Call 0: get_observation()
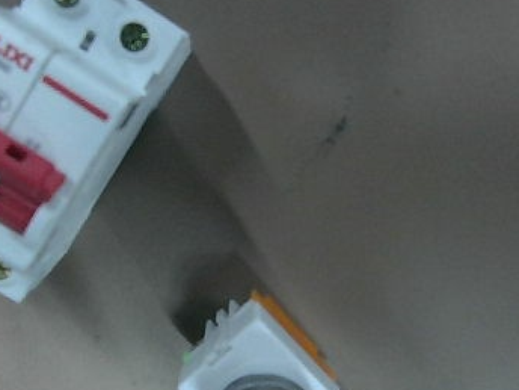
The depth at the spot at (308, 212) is 21.1cm.
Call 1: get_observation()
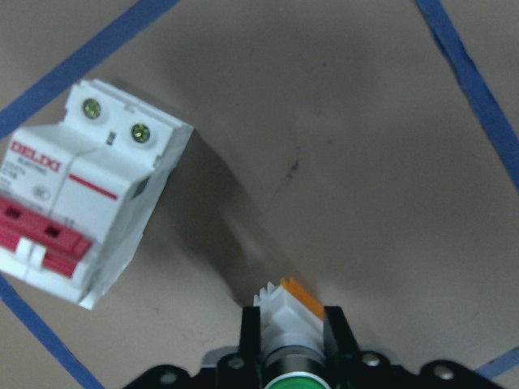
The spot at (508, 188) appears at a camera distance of 17.3cm.
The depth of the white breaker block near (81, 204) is 10.7cm.
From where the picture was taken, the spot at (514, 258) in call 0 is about 21.4cm away.
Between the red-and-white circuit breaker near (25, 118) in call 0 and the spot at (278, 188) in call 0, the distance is 8.9cm.
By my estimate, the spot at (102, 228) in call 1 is 10.8cm from the camera.
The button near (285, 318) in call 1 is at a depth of 15.5cm.
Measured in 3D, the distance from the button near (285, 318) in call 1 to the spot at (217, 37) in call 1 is 12.2cm.
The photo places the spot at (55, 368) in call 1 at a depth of 19.6cm.
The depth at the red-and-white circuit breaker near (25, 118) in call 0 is 13.9cm.
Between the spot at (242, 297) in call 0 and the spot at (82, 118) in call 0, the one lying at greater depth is the spot at (242, 297) in call 0.
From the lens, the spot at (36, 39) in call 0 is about 13.9cm away.
